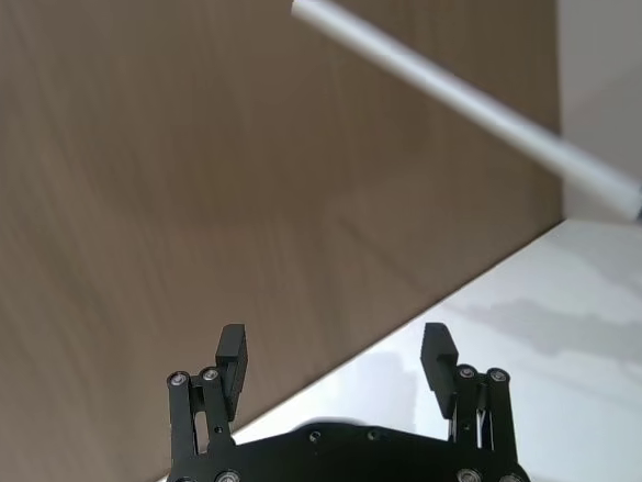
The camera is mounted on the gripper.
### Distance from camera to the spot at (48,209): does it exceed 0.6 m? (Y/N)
N

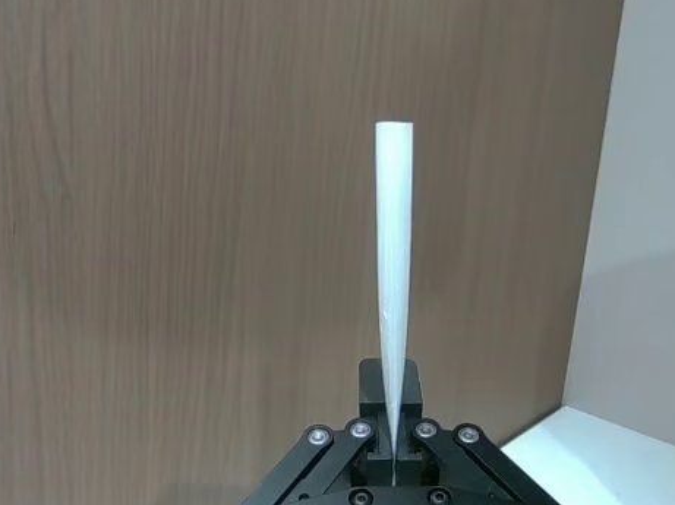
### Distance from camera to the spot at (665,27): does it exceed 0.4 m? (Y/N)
Y

